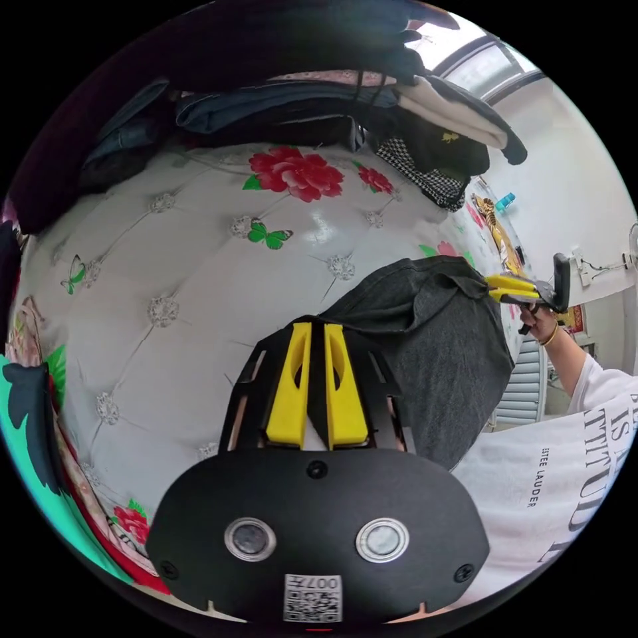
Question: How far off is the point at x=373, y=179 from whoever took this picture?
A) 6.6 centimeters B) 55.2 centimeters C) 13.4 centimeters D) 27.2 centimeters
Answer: D

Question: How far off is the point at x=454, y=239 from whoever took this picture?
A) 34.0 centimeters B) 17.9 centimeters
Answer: A

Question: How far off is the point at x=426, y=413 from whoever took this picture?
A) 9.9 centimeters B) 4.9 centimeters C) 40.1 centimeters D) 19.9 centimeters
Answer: D

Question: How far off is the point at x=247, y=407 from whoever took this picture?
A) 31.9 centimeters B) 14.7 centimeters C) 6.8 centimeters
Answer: C

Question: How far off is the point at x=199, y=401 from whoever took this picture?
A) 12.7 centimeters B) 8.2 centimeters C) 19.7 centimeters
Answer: A

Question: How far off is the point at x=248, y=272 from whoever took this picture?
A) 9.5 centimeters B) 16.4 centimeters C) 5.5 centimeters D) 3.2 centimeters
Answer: B

